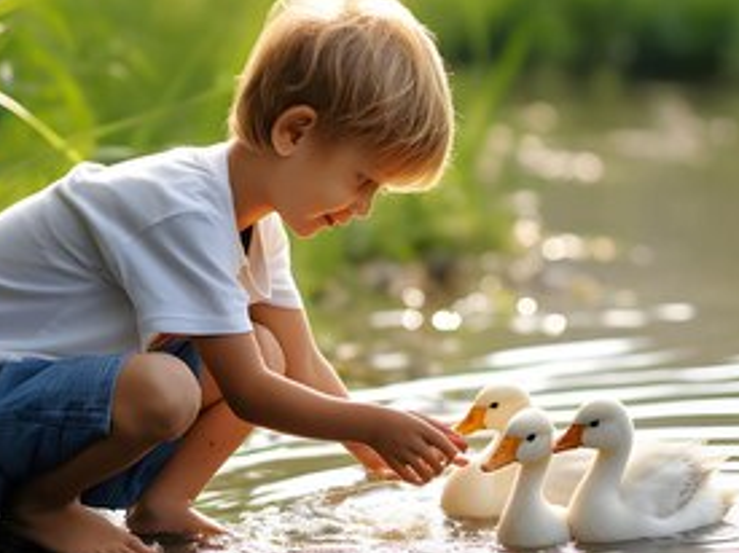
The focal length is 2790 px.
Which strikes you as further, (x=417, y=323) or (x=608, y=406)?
(x=417, y=323)

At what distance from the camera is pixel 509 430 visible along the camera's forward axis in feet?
16.9

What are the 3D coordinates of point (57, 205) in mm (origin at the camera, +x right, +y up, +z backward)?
(-535, 122, -4843)

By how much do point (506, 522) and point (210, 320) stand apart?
0.76 meters

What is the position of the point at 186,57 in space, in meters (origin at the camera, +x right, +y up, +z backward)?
(-0.52, 0.63, -8.06)

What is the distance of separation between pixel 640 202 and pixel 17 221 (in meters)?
5.77

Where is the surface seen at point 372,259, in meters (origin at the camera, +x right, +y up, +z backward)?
(0.01, 0.05, -8.49)

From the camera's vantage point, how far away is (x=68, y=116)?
6.47m

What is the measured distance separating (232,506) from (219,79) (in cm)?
176

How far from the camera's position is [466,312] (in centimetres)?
782

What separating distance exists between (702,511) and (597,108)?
354 inches

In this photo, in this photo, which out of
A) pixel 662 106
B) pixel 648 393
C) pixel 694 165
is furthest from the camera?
pixel 662 106

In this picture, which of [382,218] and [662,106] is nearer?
[382,218]

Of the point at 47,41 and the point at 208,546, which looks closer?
the point at 208,546

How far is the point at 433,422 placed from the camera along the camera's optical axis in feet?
15.6

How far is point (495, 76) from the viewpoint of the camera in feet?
28.1

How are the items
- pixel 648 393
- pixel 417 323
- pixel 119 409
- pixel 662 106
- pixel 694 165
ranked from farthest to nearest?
pixel 662 106 → pixel 694 165 → pixel 417 323 → pixel 648 393 → pixel 119 409

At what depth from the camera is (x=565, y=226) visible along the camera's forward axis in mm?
9680

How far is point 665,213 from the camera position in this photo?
1010 centimetres

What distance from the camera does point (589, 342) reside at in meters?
7.22

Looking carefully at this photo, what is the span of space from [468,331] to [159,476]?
250cm

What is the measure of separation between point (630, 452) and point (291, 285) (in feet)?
2.30

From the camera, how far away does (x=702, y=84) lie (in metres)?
15.1
